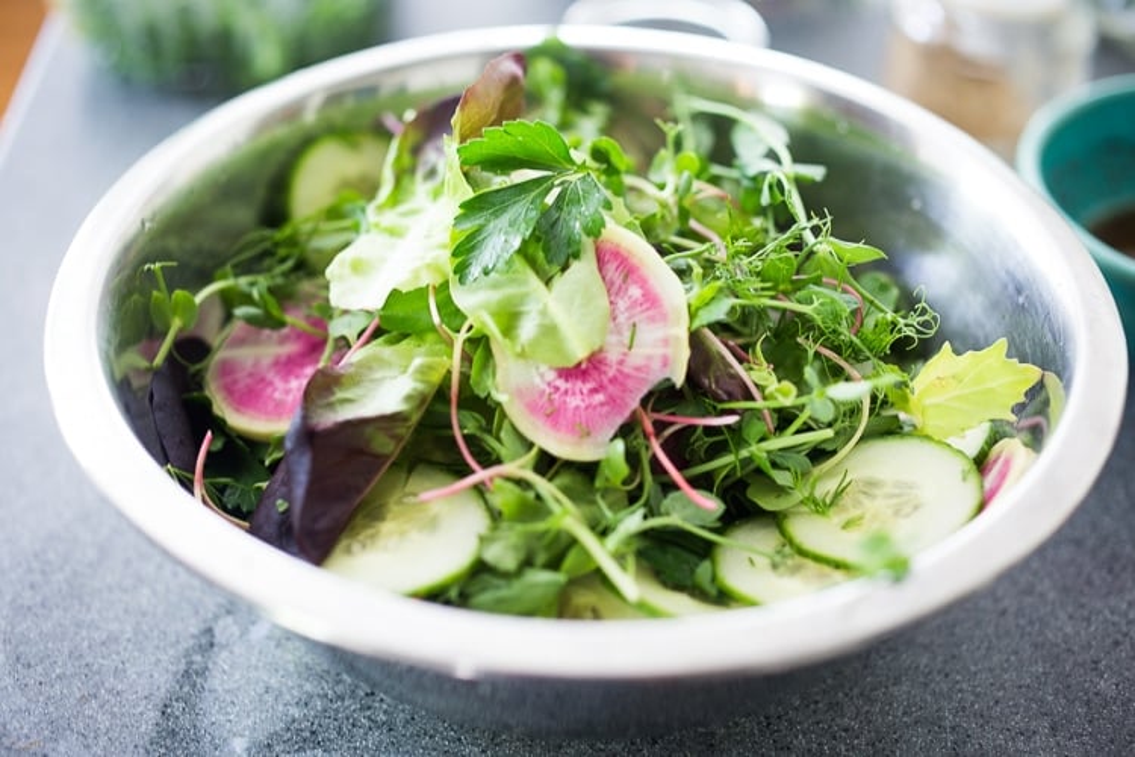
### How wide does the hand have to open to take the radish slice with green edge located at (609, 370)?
5.4 cm.

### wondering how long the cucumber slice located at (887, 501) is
5.0 cm.

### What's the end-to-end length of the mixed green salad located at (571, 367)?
23.0 cm.

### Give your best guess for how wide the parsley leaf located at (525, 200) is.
4.1 cm.

